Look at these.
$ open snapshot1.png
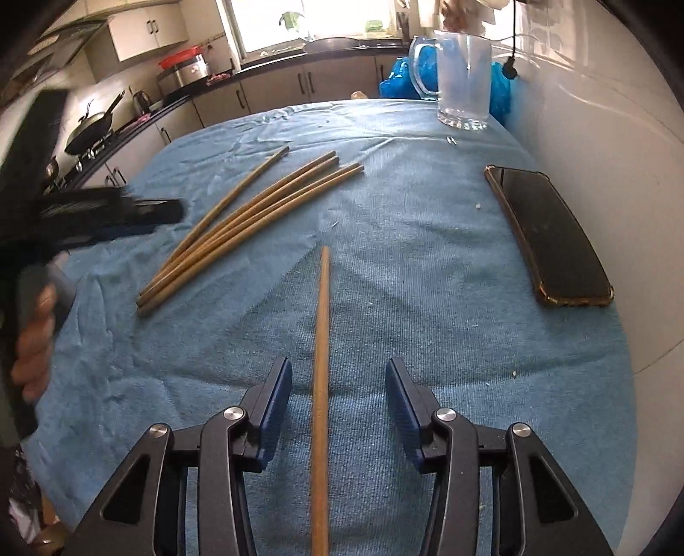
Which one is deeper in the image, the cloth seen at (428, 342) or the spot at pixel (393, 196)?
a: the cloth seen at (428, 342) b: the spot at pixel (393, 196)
b

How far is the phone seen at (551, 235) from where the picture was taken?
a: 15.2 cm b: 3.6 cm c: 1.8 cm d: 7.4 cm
a

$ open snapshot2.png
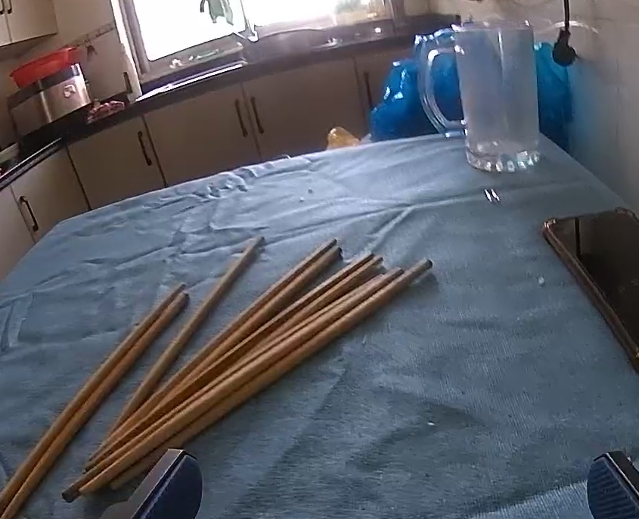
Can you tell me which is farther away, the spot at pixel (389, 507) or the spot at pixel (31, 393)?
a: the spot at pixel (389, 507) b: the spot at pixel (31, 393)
b

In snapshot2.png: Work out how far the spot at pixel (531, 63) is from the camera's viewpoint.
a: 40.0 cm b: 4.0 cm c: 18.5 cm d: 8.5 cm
a

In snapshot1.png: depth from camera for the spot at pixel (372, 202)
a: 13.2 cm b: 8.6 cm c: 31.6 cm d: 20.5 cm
d

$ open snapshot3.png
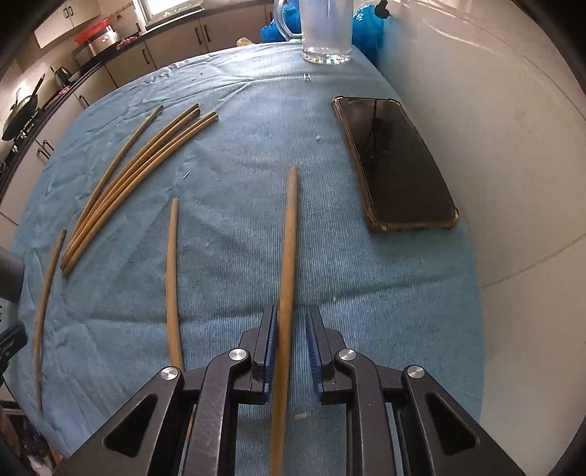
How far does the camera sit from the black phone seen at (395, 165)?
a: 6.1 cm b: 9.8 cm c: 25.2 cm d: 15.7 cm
d

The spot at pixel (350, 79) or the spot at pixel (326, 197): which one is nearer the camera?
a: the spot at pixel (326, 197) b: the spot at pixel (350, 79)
a

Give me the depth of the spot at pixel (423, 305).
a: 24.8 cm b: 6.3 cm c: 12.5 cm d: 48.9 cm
c

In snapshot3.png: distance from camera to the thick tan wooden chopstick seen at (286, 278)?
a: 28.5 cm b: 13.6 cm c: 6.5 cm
b

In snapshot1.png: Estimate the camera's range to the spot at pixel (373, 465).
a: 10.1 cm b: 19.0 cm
a

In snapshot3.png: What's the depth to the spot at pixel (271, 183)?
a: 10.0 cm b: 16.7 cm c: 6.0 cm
b

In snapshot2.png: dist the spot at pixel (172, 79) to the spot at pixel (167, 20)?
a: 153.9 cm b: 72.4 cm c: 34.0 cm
c

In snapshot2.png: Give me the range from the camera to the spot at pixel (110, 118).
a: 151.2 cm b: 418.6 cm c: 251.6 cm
a

